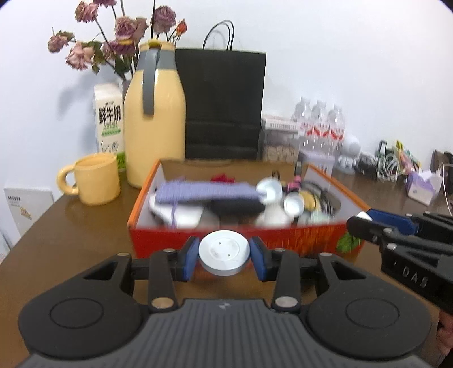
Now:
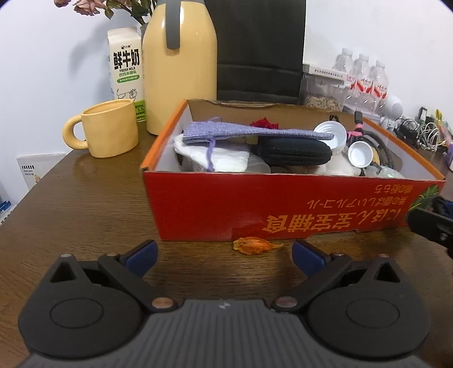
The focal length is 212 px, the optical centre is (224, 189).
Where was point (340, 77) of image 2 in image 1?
[294, 129]
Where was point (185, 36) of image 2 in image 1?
[158, 104]
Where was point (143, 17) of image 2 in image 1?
[125, 74]
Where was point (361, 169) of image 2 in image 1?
[294, 216]
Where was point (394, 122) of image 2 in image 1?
[352, 160]
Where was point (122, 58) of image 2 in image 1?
[106, 114]
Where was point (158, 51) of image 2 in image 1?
[136, 115]
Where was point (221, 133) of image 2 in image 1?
[181, 198]
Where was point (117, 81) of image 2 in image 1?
[102, 134]
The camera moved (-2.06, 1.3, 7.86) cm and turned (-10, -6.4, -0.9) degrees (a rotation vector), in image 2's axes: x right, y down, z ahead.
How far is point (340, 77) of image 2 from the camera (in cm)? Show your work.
Match in image 1: (294, 129)
Lens distortion: too large to triangulate
Estimated depth ≈ 36.8 cm
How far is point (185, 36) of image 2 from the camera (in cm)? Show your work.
Match in image 1: (158, 104)
Lens distortion: too large to triangulate
Estimated depth ≈ 26.4 cm
